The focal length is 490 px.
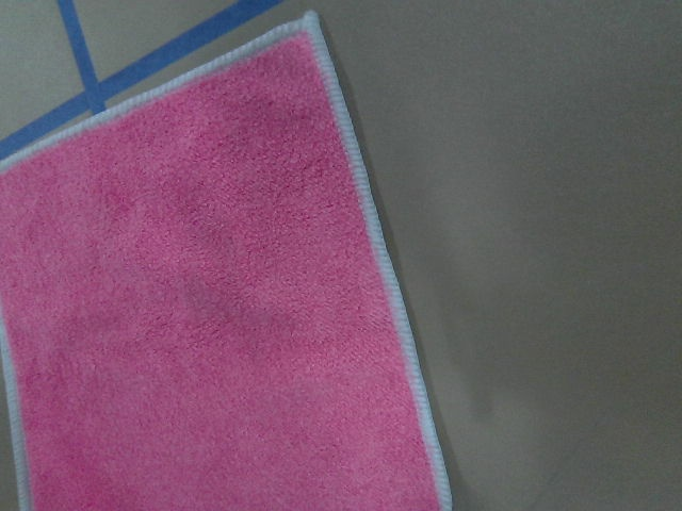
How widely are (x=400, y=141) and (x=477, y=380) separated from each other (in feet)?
0.34

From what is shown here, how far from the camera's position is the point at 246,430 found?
242mm

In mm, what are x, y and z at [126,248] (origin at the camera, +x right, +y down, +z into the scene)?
(-111, -3, 255)

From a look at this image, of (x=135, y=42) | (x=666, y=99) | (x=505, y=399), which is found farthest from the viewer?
(x=135, y=42)

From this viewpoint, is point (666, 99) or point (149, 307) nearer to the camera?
point (666, 99)

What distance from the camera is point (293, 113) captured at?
213 mm

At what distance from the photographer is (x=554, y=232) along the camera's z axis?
0.603 ft

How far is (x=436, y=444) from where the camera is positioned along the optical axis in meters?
0.21

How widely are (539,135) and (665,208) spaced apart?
49 mm

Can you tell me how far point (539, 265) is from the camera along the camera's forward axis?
18.7 centimetres

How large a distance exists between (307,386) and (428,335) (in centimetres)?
6.2

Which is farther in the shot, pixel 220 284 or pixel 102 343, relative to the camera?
pixel 102 343

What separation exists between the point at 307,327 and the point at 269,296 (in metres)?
0.02

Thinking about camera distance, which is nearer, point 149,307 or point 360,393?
point 360,393

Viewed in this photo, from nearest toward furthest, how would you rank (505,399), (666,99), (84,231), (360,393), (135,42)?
(666,99)
(505,399)
(360,393)
(135,42)
(84,231)

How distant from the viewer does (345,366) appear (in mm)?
218

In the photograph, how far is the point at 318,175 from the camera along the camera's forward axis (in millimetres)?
212

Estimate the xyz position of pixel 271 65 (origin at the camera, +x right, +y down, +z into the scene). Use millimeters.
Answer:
(-31, -82, 214)

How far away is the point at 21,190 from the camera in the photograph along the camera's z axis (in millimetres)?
283

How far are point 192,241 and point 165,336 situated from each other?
0.176 feet

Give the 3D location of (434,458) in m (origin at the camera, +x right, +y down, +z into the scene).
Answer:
(0.040, 0.087, 0.209)

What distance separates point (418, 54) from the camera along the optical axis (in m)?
0.19

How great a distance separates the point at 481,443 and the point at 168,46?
0.755ft
